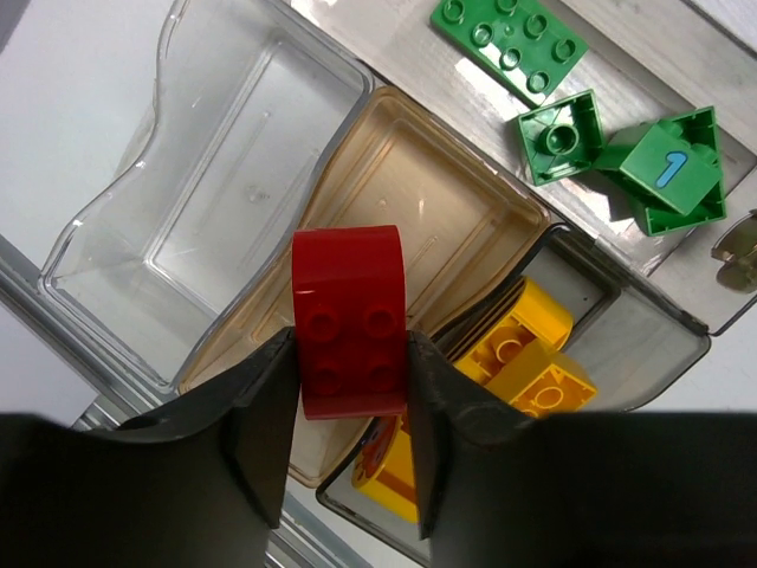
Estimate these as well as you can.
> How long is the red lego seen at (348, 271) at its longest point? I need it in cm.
Estimated 5.8 cm.
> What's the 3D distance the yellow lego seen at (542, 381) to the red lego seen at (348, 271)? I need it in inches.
They're about 4.5 in apart.
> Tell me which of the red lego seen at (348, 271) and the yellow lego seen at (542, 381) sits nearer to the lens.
It looks like the red lego is nearer.
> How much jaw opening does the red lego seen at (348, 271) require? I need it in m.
0.031 m or so.
